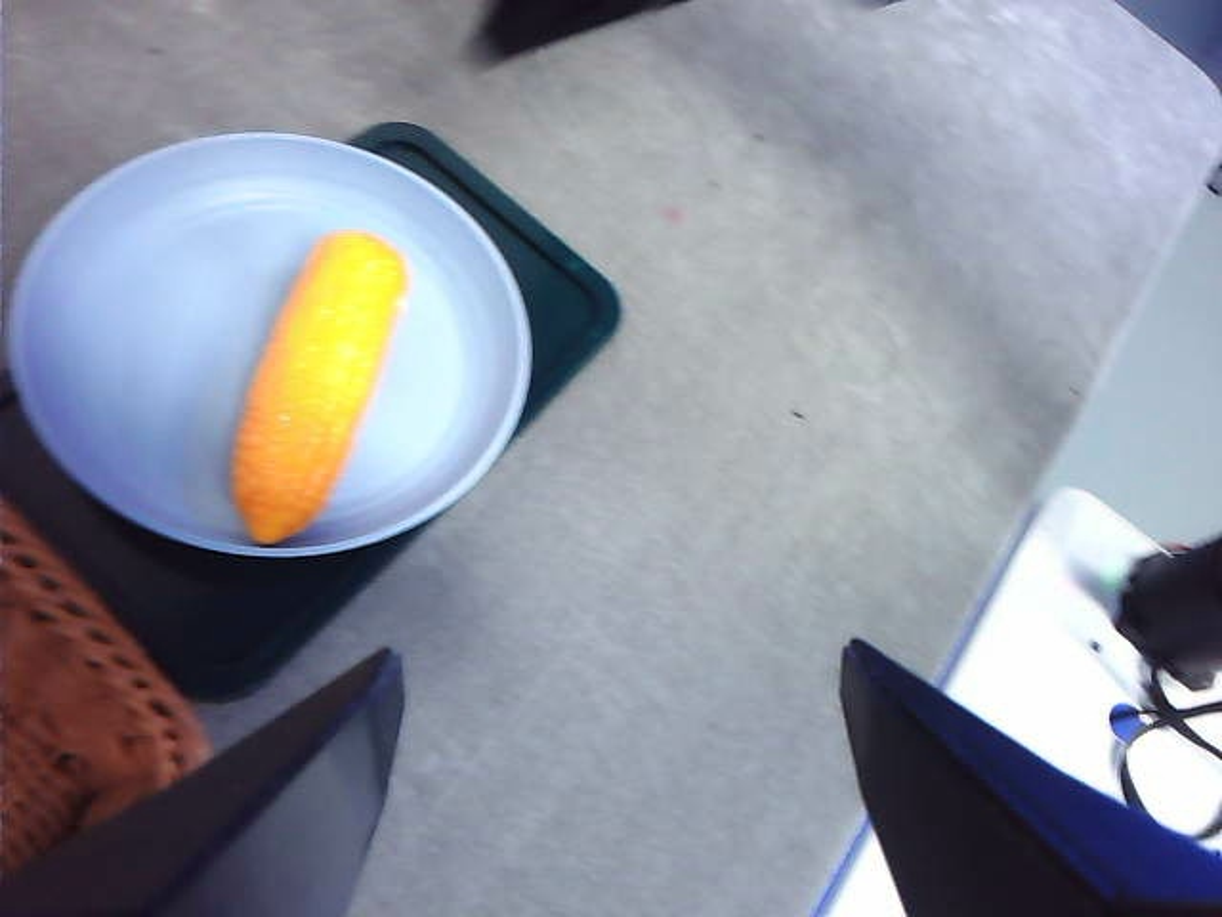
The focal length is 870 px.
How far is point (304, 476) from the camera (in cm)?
34.5
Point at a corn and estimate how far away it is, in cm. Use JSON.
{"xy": [319, 383], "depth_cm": 35.3}
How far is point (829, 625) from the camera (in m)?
0.414
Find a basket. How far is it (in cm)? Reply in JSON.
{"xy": [69, 717], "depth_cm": 29.1}
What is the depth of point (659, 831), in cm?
35.6
